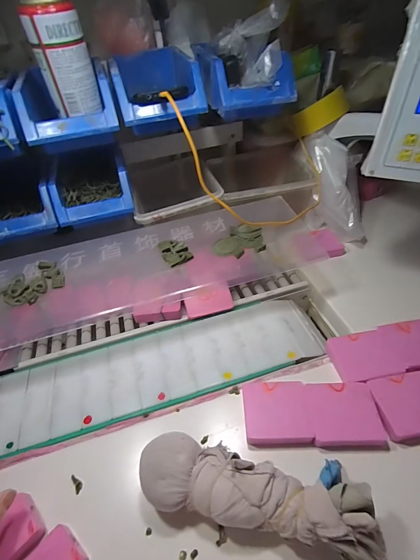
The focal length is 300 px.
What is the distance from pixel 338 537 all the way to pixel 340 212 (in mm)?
506

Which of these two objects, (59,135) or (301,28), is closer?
(59,135)

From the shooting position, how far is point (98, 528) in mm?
310

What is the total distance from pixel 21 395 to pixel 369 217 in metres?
0.742

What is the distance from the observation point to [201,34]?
0.569m

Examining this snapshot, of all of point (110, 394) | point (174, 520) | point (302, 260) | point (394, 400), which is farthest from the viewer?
point (302, 260)

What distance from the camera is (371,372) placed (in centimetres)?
38.9

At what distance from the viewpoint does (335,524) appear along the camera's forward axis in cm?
25.5

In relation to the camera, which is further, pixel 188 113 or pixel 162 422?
pixel 188 113

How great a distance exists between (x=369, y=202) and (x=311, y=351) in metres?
0.480

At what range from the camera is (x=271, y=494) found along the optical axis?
0.278 meters

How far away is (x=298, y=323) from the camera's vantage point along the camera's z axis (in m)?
0.469

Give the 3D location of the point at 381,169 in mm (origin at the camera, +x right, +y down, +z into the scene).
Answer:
(219, -141, 383)

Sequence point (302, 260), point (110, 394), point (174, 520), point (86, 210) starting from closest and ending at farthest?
point (174, 520) → point (110, 394) → point (86, 210) → point (302, 260)

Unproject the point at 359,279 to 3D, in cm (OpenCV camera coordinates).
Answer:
(28.1, 0.0, 56.3)

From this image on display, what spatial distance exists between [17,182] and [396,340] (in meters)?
0.661

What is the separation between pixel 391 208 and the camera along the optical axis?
696 millimetres

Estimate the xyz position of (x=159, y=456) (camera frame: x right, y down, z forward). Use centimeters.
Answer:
(-5.1, 18.0, 30.5)

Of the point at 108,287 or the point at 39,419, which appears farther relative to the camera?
the point at 108,287

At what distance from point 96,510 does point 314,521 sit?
22.4cm

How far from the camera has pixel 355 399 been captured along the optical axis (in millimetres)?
365

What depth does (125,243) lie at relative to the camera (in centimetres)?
48.8

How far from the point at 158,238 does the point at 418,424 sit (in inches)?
16.77
